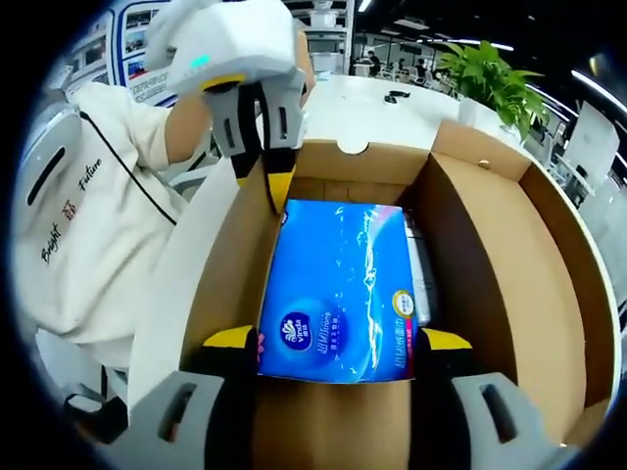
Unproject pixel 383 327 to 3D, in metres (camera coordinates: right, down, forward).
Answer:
(0.030, 0.048, 0.103)

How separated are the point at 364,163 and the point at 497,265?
0.139 m

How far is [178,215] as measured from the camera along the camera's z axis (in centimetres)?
24.7

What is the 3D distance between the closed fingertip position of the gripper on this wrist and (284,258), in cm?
5.8

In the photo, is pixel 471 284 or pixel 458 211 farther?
pixel 458 211

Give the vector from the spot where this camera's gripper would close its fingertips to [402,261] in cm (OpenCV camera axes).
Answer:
(3.7, -4.0, 0.2)

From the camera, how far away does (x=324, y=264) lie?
126 mm

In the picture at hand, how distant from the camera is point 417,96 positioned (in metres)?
0.806

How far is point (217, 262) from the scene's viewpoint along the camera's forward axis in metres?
0.101

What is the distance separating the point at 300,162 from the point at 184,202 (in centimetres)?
26.8

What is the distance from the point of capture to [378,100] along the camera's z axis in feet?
2.055

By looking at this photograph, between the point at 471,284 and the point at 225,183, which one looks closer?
the point at 471,284

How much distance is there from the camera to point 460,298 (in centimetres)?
11.5

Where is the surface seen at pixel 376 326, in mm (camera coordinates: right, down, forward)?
(26, 48, 103)

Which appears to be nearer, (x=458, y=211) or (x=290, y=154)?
(x=458, y=211)

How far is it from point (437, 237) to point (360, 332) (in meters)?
0.104

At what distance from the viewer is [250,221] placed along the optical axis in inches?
5.64

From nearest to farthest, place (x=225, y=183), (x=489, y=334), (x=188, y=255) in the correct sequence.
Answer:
(x=489, y=334) < (x=188, y=255) < (x=225, y=183)

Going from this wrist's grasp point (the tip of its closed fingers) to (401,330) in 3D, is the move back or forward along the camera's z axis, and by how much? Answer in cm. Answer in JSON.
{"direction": "back", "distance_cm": 2.5}

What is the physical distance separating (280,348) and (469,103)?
0.687 m

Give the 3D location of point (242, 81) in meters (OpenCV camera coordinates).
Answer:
(-0.052, -0.095, 0.090)

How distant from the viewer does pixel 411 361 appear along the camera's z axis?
9.3cm

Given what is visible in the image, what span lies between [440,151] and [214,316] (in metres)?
0.222

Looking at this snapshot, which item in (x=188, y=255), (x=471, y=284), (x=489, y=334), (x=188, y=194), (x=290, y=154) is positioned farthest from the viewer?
(x=188, y=194)

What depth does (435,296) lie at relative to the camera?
142 mm

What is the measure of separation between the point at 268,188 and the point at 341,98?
636 mm

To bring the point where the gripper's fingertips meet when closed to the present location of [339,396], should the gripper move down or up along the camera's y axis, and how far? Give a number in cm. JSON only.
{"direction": "down", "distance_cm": 6.5}
